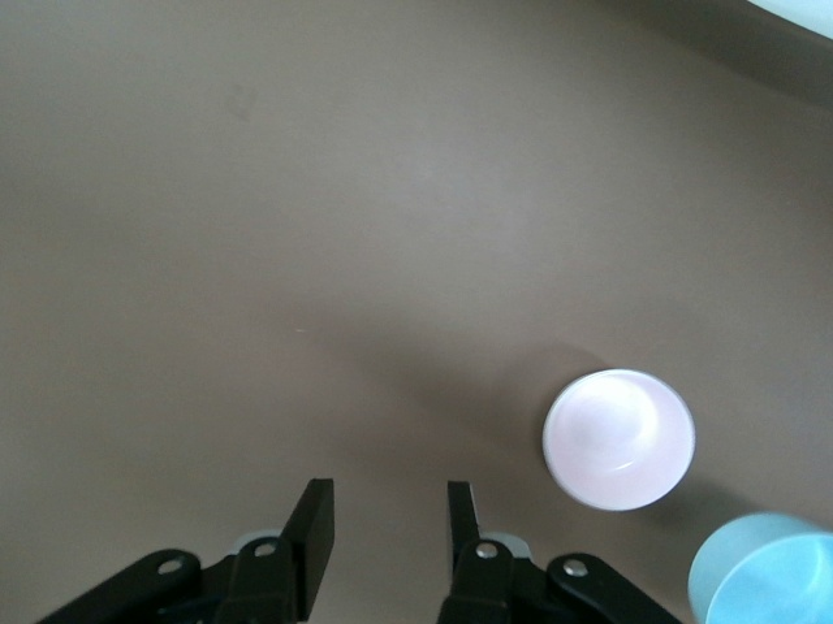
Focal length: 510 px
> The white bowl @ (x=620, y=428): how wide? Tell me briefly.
For the white bowl @ (x=620, y=428), the width is 12.5 cm.
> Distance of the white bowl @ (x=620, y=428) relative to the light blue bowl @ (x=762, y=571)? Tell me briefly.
The light blue bowl @ (x=762, y=571) and the white bowl @ (x=620, y=428) are 15.5 cm apart.
